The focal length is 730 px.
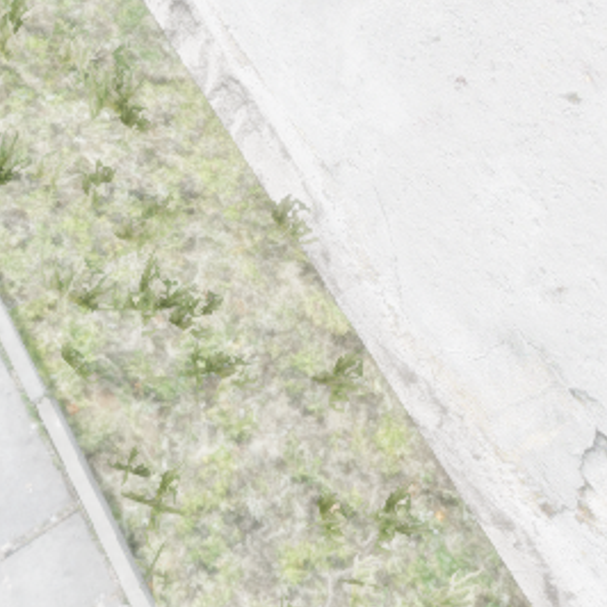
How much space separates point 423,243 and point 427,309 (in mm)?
396

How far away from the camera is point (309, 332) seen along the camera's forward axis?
4413 mm

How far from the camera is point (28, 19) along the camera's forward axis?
4.27 meters

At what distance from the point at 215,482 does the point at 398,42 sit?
2.37m

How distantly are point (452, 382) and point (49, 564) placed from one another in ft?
7.02

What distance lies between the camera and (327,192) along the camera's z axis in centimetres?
409

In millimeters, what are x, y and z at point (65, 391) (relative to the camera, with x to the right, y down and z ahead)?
(-1211, 411, 3773)

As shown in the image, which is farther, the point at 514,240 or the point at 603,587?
the point at 603,587

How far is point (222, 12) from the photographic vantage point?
4.03 meters

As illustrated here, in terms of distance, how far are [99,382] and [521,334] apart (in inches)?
82.2

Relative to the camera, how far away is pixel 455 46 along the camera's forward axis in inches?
115

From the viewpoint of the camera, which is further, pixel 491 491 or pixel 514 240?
pixel 491 491

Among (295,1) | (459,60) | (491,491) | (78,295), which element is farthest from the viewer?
(491,491)

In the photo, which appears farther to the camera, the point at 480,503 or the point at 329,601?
the point at 480,503

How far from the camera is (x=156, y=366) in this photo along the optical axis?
3994 millimetres

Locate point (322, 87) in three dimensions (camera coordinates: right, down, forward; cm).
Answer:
(10, -114, 368)

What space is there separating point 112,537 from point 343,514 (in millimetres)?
1110

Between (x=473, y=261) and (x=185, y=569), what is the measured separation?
200cm

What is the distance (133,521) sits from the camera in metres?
3.75

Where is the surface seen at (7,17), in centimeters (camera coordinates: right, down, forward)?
(-167, -161, 378)

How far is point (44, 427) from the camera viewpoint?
3.69m

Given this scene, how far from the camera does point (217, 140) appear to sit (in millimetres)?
4556

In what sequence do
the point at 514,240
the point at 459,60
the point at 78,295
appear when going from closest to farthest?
the point at 459,60 < the point at 514,240 < the point at 78,295
